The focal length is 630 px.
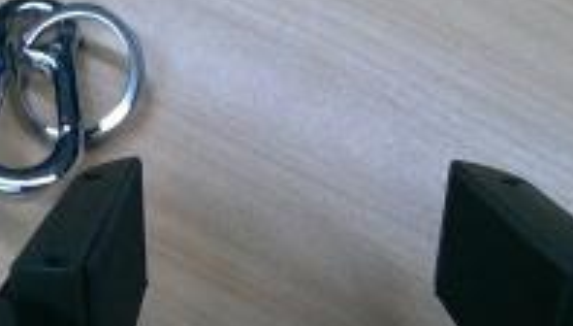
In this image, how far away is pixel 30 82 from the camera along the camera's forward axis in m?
0.13

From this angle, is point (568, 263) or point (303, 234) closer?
point (568, 263)

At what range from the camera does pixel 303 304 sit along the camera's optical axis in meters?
0.12

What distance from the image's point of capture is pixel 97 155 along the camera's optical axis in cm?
12.9

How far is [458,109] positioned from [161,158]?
0.06 metres

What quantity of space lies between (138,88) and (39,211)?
32 mm

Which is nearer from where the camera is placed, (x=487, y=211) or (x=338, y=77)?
(x=487, y=211)

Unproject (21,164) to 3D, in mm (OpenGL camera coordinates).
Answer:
(-55, 0, -128)

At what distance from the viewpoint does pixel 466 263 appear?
0.09 m

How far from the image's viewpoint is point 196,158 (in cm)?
13.0

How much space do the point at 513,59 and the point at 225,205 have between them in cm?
6.9

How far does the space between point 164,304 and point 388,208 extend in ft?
0.16

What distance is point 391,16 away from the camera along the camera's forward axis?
14.2cm

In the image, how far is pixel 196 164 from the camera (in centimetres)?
12.9

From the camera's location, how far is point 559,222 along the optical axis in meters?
0.08

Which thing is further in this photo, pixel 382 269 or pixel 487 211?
pixel 382 269

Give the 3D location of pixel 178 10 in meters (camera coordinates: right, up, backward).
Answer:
(-0.024, 0.034, -0.141)
